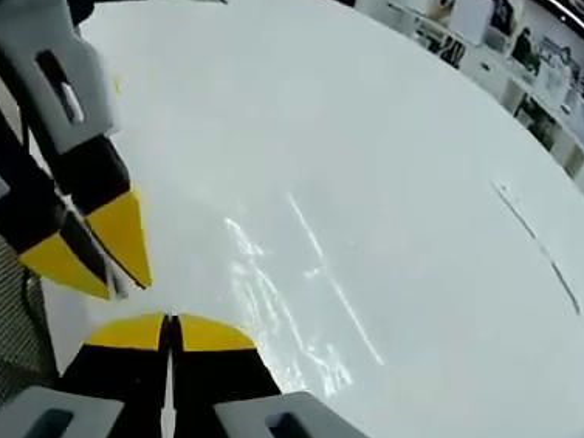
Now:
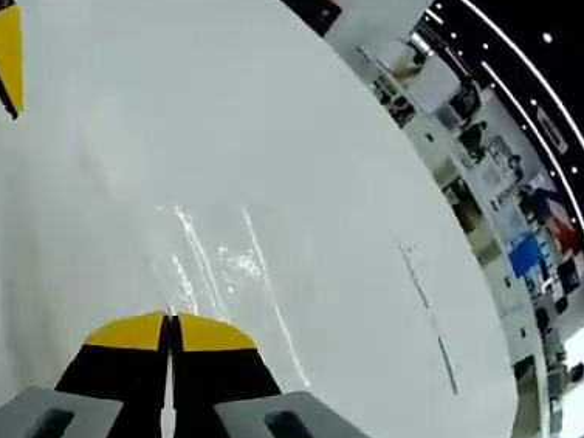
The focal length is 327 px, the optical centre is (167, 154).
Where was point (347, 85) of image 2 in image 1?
[396, 47]
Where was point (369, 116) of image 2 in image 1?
[426, 70]
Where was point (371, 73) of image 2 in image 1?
[410, 24]
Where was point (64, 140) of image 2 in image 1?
[177, 190]
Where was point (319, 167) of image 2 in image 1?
[402, 139]
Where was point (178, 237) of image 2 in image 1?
[306, 245]
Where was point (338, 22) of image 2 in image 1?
out of view
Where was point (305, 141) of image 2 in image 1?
[381, 118]
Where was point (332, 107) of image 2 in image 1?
[391, 75]
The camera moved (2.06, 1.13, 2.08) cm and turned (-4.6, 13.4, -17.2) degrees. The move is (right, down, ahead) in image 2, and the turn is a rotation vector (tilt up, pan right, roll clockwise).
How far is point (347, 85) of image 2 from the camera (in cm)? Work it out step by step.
Same point in image 1: (396, 47)
Lens distortion: too large to triangulate
Depth by eye: about 85.6 cm
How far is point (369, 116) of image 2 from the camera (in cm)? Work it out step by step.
Same point in image 1: (426, 70)
Lens distortion: too large to triangulate
Depth by eye: about 76.2 cm
